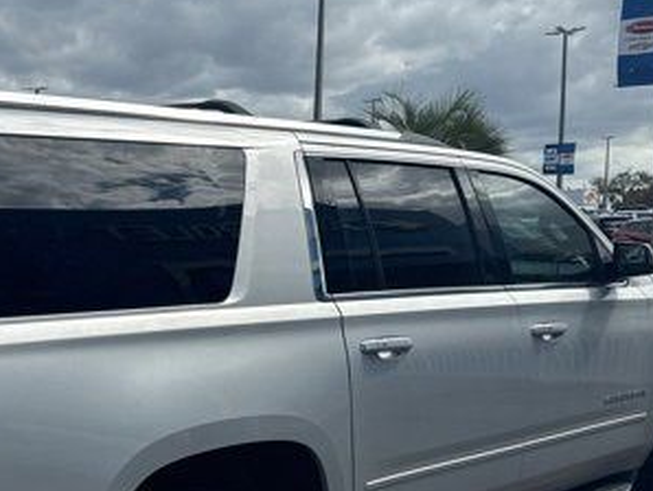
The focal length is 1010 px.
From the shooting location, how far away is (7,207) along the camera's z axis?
8.26 feet

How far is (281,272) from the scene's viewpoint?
3.16 metres

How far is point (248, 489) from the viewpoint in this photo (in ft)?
10.3

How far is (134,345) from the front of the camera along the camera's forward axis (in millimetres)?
2624

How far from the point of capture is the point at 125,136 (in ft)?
9.53

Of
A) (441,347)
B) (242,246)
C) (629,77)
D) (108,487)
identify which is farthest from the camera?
(629,77)

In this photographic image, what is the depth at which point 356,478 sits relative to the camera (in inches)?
129

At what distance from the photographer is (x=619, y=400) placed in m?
4.74

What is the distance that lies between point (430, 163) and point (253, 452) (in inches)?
58.5

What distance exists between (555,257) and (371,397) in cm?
156

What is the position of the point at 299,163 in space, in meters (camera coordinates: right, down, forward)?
(-0.09, -0.27, 3.39)

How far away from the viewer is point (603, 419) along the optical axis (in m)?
4.64

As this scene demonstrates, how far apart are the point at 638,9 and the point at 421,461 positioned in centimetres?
1349

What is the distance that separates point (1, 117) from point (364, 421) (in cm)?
150

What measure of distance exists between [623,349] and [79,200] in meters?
2.95

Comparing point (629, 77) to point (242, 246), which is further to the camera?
point (629, 77)

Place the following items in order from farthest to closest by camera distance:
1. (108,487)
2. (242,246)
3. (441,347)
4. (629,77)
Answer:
(629,77) → (441,347) → (242,246) → (108,487)

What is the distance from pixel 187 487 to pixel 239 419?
0.25 metres

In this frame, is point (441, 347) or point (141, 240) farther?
point (441, 347)

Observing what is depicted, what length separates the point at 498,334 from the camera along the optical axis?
397 centimetres

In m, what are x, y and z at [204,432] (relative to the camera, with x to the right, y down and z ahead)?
(-0.33, 0.52, 2.74)

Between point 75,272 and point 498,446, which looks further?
point 498,446

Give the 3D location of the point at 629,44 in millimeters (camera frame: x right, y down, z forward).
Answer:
(4354, -2869, 15852)
